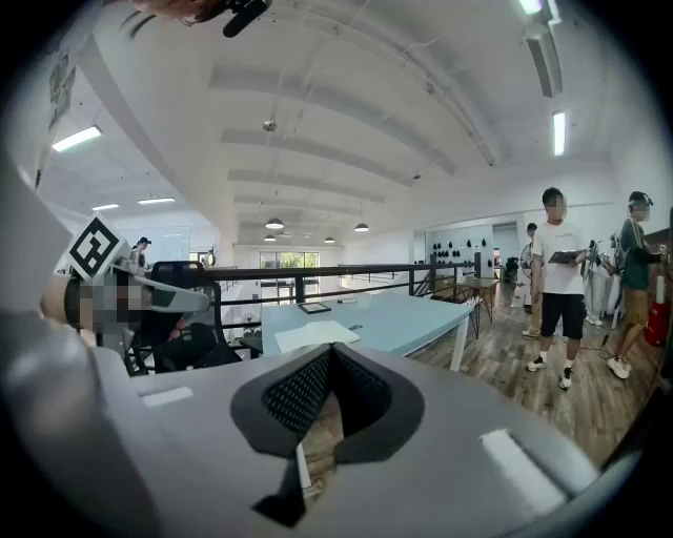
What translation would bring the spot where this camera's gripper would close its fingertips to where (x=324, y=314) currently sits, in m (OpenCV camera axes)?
(-0.055, 0.228, 0.765)

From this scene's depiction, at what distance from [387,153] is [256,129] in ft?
9.928

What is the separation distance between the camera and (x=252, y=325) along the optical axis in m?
1.050

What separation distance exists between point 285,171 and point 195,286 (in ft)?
13.806

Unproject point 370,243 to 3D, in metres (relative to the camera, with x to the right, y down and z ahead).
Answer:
(1.443, -0.893, 6.334)

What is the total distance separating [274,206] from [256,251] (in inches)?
75.91

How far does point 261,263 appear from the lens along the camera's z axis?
19.180 ft

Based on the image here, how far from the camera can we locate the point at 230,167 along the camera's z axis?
3294 millimetres

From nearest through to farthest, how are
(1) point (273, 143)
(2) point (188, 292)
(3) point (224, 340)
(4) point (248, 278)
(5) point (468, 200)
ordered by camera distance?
(2) point (188, 292) < (3) point (224, 340) < (4) point (248, 278) < (1) point (273, 143) < (5) point (468, 200)

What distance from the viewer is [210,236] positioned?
164.33 inches

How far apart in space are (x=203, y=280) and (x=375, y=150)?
4.135m

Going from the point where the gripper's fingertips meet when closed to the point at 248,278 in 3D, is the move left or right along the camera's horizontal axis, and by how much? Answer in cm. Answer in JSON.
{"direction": "left", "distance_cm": 61.0}

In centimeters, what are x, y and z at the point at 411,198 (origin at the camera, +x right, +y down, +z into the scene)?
(257.0, -225.9, 480.0)

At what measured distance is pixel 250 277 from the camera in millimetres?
1047

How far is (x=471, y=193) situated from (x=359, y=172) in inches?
123.03

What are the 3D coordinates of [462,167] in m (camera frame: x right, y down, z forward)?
(3.428, -2.639, 3.192)

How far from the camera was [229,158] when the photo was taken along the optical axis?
296.6cm

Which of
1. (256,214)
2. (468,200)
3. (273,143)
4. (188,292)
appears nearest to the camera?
(188,292)

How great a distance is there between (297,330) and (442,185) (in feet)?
17.358

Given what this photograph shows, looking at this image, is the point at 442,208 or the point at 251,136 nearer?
the point at 251,136

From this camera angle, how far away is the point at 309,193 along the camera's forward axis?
4.930m

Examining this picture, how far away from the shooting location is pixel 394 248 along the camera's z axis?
569.9 cm

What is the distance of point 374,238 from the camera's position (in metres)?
6.238

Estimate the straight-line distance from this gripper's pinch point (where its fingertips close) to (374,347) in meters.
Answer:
0.459

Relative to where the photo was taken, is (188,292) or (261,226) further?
(261,226)

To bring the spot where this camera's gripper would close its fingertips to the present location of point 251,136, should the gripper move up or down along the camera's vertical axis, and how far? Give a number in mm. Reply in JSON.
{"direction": "up", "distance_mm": 2784}

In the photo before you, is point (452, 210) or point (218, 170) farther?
point (452, 210)
